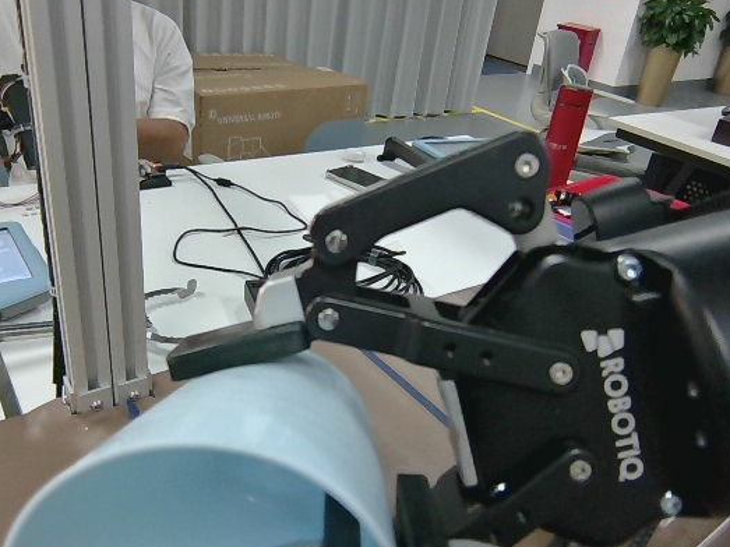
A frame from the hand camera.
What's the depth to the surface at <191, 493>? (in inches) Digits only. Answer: 7.1
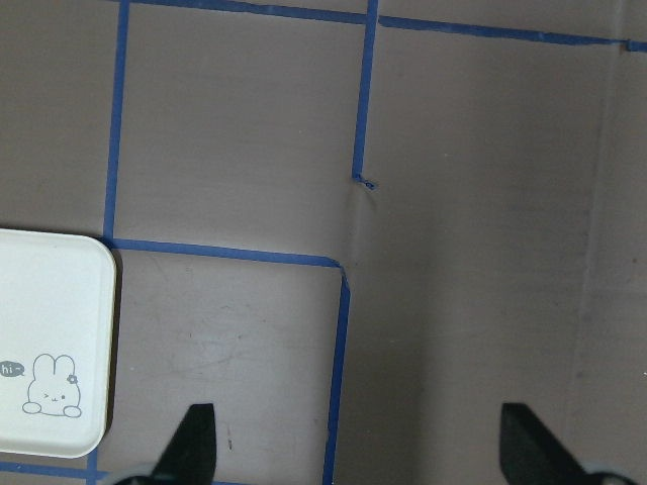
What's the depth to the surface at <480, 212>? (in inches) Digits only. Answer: 18.5
